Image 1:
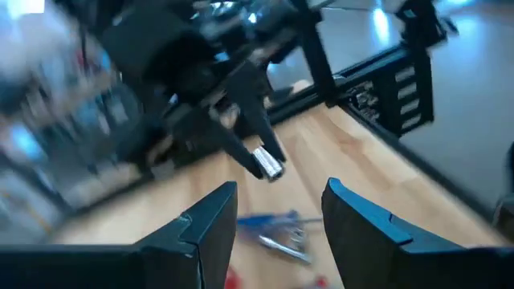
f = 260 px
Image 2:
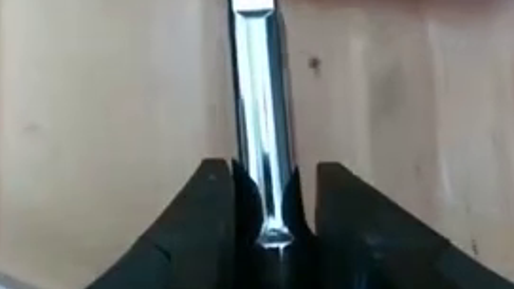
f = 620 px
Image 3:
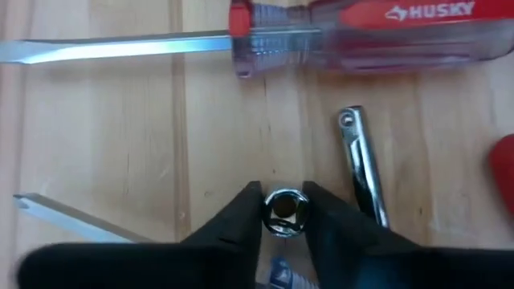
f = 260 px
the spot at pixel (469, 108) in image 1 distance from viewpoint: 54.7 inches
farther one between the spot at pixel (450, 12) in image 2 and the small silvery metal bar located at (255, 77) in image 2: the spot at pixel (450, 12) in image 2
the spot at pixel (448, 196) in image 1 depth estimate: 11.5 inches
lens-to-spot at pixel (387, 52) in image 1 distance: 23.4 inches
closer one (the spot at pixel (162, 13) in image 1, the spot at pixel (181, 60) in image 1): the spot at pixel (162, 13) in image 1
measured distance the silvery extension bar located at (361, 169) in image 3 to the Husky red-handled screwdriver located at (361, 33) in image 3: 2.0 inches
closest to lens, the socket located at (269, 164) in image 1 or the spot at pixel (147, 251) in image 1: the spot at pixel (147, 251) in image 1
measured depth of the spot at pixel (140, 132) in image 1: 8.3 inches
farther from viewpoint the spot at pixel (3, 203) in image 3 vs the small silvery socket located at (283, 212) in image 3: the spot at pixel (3, 203) in image 3
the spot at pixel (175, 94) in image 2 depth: 5.6 inches
